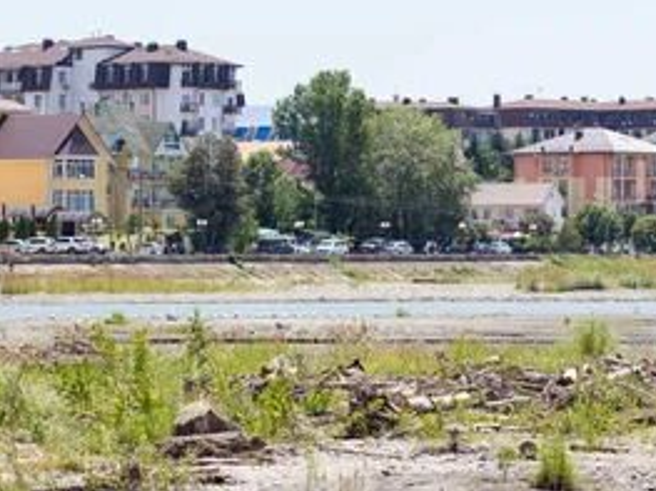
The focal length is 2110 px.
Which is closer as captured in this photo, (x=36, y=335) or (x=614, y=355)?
(x=614, y=355)

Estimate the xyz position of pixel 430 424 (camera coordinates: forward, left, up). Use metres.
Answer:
(32.58, -1.57, -2.76)

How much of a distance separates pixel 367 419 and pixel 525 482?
18.3 feet

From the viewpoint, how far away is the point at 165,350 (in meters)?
47.2

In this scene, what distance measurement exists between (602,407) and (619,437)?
5.63 feet

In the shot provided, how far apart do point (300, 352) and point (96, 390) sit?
45.9ft

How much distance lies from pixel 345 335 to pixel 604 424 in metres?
23.1

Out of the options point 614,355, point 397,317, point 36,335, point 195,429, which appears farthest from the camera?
point 397,317

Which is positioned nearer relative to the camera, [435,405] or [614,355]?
[435,405]

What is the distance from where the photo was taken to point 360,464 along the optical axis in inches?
1134

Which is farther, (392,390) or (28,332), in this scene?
(28,332)

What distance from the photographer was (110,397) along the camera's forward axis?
3106cm

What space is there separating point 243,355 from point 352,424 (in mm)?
12071

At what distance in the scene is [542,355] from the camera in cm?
4518

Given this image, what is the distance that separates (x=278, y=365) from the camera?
37286 millimetres

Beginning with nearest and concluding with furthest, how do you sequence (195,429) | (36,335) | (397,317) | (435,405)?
(195,429) < (435,405) < (36,335) < (397,317)

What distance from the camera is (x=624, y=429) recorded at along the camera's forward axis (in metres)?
33.3

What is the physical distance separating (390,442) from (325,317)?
143 ft

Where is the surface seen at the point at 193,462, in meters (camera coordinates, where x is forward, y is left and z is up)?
(27.63, 1.75, -2.82)

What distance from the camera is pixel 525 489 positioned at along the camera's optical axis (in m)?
27.4

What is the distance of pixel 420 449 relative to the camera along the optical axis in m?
30.7

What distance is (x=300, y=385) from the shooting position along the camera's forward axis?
36532 mm

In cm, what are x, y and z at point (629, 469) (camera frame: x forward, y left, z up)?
(2878, -411, -306)
